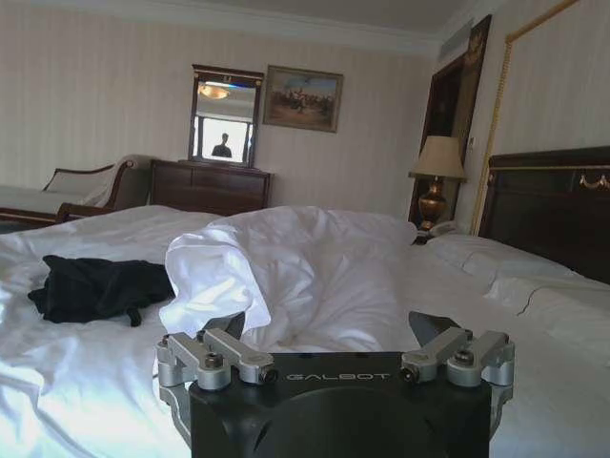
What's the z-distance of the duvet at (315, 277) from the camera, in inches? 27.7in from the camera.
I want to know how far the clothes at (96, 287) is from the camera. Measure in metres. Somewhere near 0.800m.
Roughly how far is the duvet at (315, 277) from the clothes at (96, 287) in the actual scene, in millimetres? That's roughly 477mm.
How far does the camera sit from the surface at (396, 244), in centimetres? 143.1cm.
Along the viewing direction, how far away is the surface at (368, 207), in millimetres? Its depth is about 4181mm.
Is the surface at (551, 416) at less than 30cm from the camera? no
